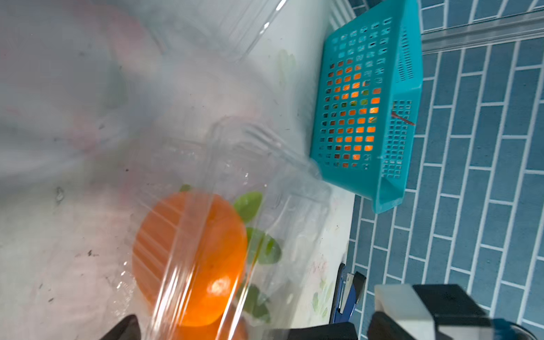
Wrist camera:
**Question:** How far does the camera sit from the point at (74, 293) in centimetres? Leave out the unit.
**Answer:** 12.1

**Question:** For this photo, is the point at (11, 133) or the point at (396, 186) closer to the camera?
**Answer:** point at (11, 133)

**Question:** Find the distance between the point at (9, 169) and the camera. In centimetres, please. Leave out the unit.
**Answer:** 9.7

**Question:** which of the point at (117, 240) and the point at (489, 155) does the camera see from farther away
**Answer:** point at (489, 155)

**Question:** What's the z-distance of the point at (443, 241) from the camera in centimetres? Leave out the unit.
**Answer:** 59.0

